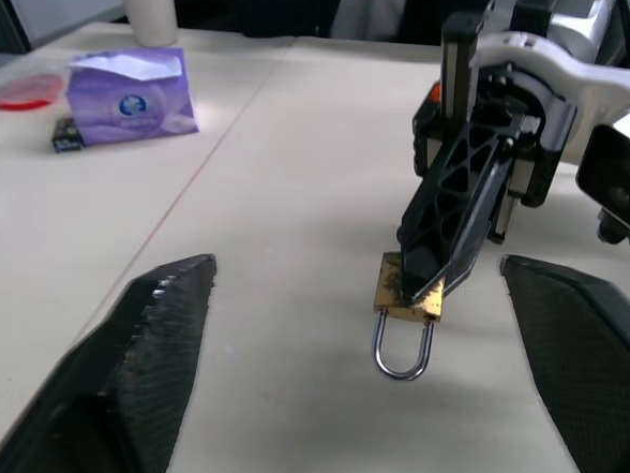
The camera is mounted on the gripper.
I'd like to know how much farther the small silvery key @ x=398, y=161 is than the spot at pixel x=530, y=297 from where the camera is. This image doesn't seem to have a small silvery key in it.
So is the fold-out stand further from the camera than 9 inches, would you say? No fold-out stand in view, so I can't say.
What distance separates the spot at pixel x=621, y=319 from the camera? I'd say 2.5 inches.
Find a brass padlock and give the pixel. x=388, y=295
